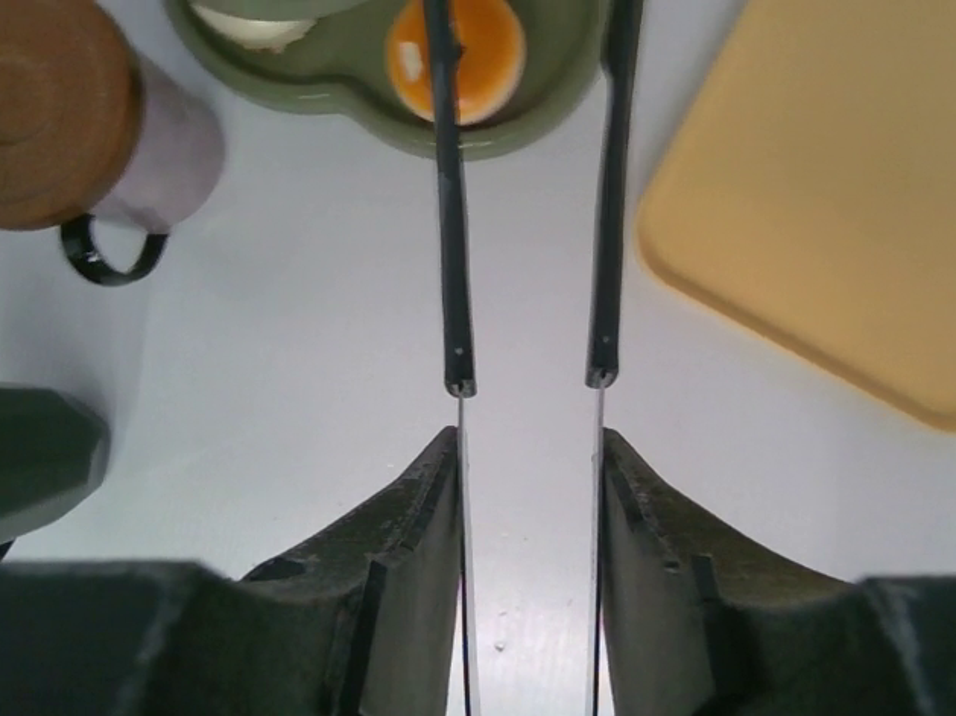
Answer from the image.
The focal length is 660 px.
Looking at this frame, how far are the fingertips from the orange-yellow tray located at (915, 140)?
Around 316 millimetres to the orange-yellow tray located at (915, 140).

